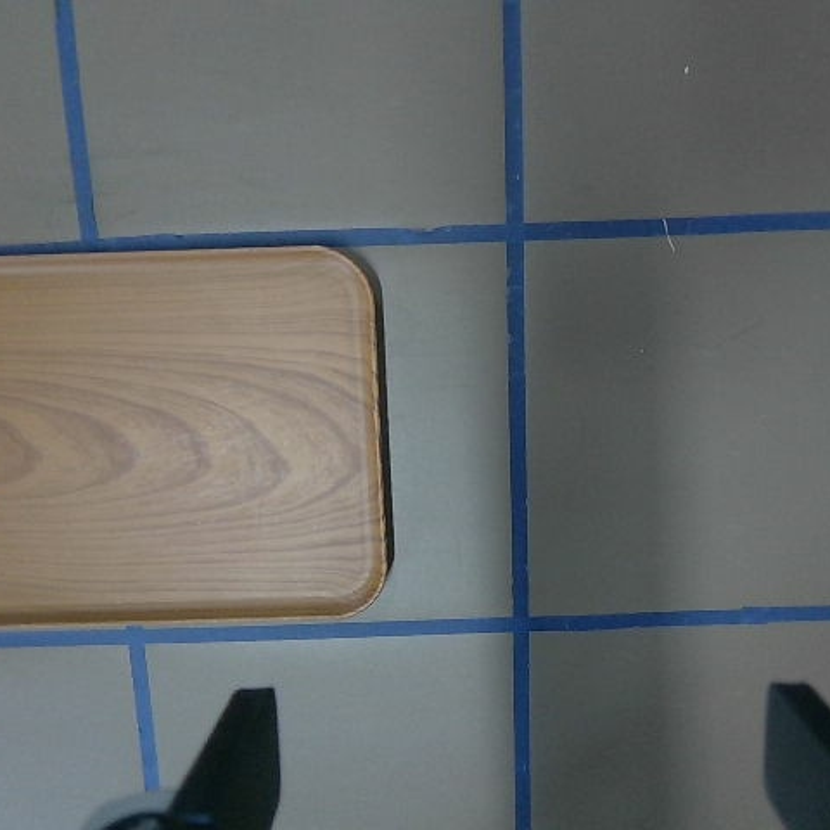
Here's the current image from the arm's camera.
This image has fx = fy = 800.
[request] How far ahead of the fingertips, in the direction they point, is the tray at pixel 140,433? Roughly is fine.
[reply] 12 inches
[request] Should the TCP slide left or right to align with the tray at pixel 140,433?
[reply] left
